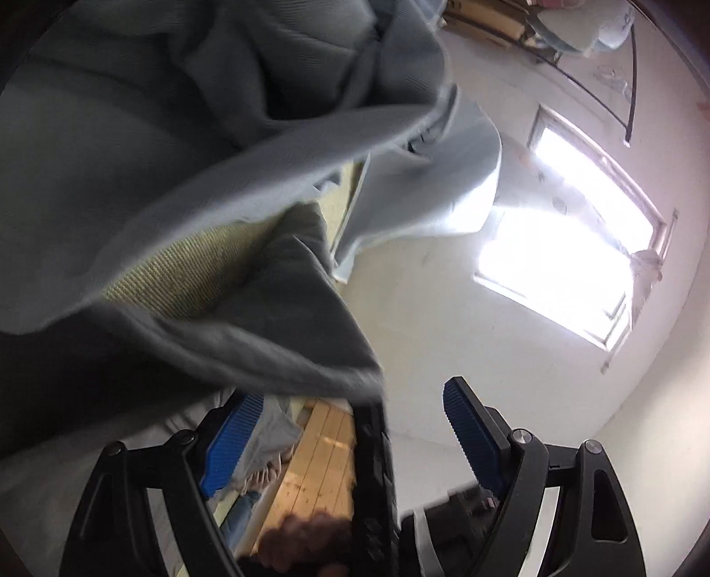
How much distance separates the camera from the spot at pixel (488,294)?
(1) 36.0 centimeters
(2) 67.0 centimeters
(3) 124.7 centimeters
(3)
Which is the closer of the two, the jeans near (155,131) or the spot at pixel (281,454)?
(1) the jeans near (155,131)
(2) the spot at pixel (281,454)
(1)
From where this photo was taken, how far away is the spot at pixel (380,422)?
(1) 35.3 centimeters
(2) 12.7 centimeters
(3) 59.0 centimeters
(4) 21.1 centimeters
(2)
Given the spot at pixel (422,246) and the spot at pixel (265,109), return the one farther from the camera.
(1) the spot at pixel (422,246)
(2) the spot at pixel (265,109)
(1)
